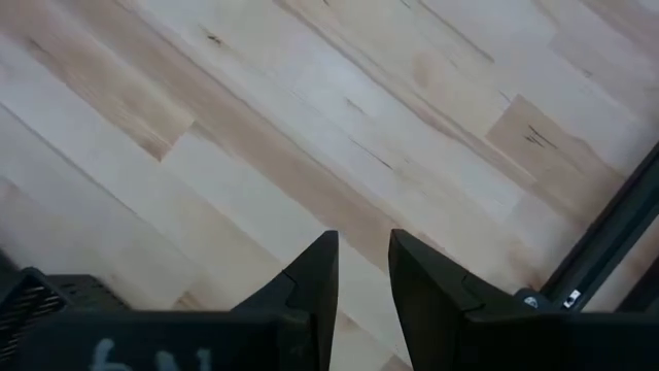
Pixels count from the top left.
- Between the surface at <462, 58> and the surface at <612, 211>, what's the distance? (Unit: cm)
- 15.8 cm
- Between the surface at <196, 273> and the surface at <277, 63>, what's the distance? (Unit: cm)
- 17.5 cm
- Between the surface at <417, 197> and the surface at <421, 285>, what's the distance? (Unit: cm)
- 18.9 cm
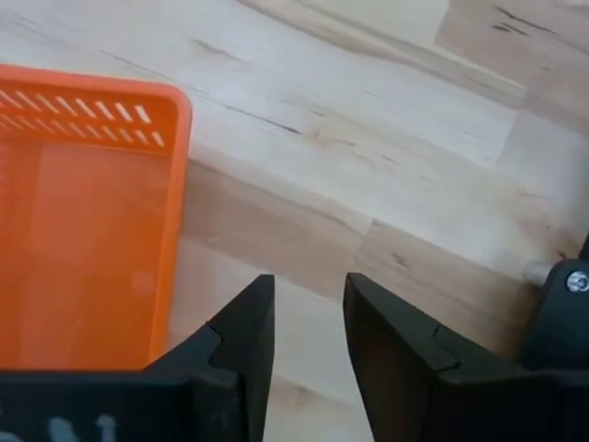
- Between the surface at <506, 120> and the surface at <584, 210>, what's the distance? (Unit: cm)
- 5.8 cm
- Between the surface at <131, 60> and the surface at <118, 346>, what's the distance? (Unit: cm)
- 13.3 cm
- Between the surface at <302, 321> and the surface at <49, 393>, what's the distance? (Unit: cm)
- 16.0 cm
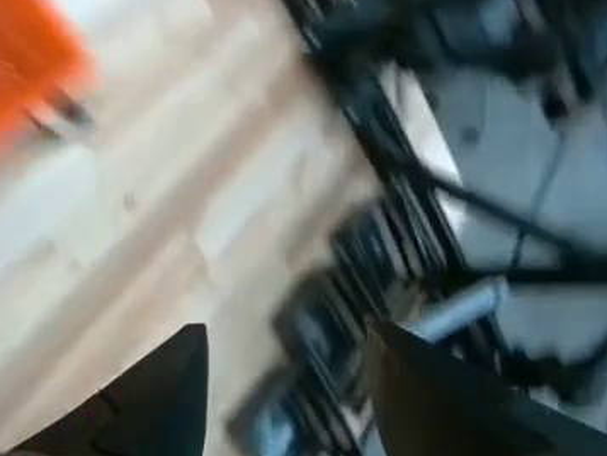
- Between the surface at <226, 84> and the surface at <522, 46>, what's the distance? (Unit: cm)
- 28.0 cm
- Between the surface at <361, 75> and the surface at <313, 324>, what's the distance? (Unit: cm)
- 30.5 cm
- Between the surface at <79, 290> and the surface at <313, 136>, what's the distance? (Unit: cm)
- 34.7 cm
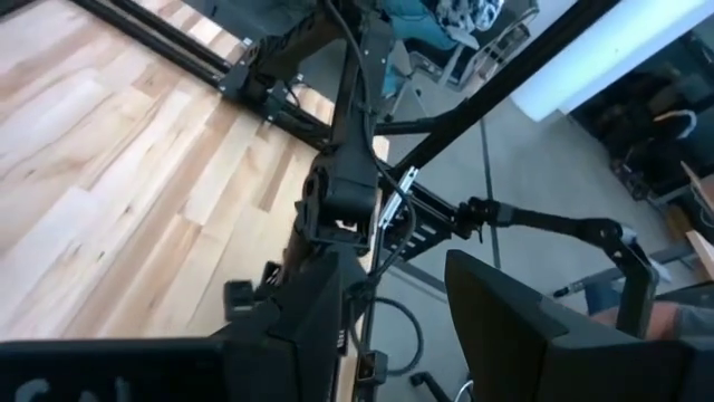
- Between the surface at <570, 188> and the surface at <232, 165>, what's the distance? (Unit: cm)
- 437.8 cm
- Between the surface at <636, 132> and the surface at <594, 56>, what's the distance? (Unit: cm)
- 160.7 cm
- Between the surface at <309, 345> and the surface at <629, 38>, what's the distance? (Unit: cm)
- 520.8 cm
